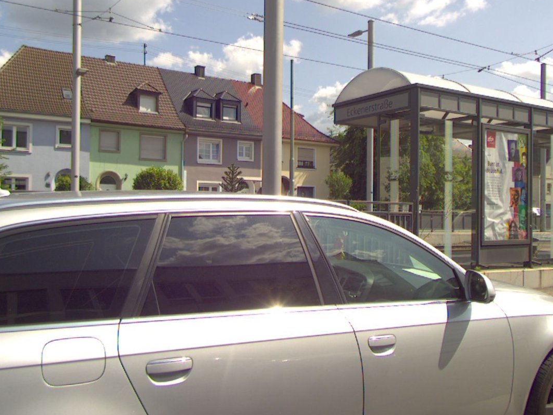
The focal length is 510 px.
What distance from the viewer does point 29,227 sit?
1694 millimetres

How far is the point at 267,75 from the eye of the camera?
6.25 meters

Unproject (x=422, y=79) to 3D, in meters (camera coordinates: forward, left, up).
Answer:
(7.96, -2.21, 1.88)

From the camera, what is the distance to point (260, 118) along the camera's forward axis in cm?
625

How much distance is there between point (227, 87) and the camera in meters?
39.4

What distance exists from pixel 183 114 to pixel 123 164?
18.3ft

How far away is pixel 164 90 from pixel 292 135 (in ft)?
32.5

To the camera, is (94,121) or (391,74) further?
(94,121)

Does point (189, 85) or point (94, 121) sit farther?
point (189, 85)

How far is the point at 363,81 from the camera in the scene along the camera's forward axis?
8.30 m

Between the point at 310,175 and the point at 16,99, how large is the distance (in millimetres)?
21421

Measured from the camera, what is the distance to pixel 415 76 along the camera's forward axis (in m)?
8.06

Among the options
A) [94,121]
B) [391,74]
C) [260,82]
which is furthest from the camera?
[94,121]

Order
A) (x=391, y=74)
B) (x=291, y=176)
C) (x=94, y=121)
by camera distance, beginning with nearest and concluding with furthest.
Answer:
1. (x=391, y=74)
2. (x=94, y=121)
3. (x=291, y=176)

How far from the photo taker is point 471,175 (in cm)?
829

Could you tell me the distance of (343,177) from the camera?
34.8 meters

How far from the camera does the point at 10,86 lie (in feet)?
93.4

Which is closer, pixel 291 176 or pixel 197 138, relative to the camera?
pixel 197 138

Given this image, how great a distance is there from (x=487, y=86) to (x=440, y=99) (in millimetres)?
2109

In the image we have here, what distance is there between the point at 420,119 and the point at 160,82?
97.4ft

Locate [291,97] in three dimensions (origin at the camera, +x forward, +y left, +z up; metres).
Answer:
(33.97, -0.92, 7.05)

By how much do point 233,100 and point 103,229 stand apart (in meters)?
35.9

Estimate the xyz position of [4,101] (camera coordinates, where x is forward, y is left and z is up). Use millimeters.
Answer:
(26765, 14936, 5553)
